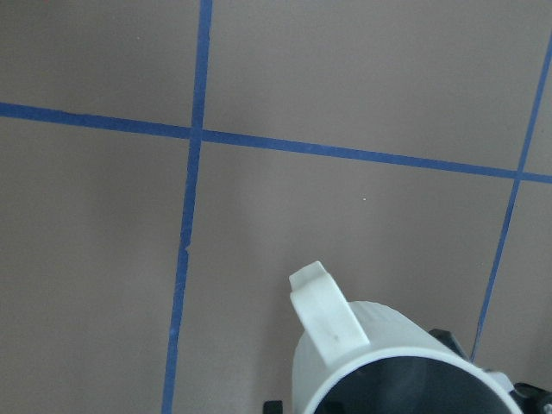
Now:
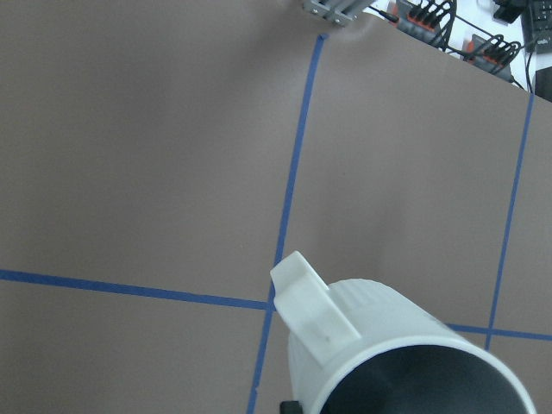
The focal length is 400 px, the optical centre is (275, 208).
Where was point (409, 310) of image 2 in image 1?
moved
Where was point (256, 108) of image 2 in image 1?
out of view
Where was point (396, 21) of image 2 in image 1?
out of view
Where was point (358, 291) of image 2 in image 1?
moved
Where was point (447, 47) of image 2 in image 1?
out of view
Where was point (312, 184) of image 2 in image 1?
out of view
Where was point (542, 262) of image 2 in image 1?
out of view
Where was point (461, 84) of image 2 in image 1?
out of view
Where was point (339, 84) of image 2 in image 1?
out of view
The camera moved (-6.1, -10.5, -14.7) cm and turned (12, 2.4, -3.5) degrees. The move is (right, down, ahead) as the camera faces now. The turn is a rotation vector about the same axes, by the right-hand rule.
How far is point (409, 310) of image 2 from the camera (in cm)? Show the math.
In image 1: it moved, so can't triangulate
Estimated depth ≈ 18.7 cm
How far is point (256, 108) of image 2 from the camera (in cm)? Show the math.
In image 1: out of view, so can't triangulate
Estimated depth ≈ 47.8 cm
